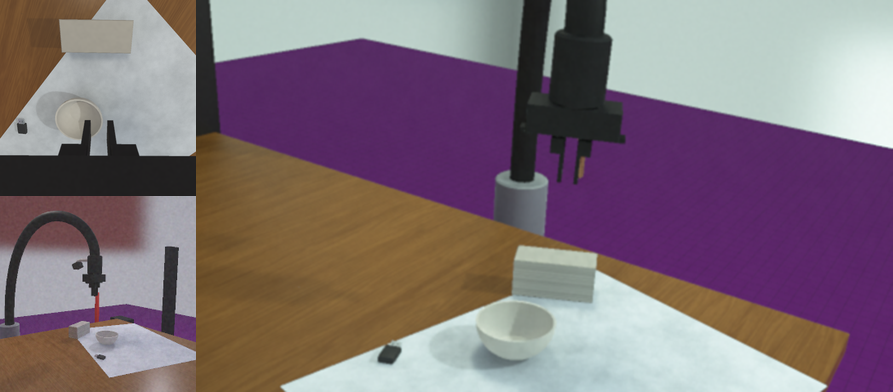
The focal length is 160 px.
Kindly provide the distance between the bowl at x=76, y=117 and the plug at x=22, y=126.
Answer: 0.119 metres.
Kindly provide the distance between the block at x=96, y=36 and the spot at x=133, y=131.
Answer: 0.218 metres.
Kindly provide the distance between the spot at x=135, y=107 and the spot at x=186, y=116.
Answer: 0.110 metres.
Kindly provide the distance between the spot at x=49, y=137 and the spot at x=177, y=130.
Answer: 0.286 metres.
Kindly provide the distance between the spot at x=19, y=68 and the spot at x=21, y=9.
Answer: 0.099 metres.
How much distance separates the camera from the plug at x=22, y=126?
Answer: 0.341 metres.
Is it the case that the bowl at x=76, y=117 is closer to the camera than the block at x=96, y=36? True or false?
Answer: False.
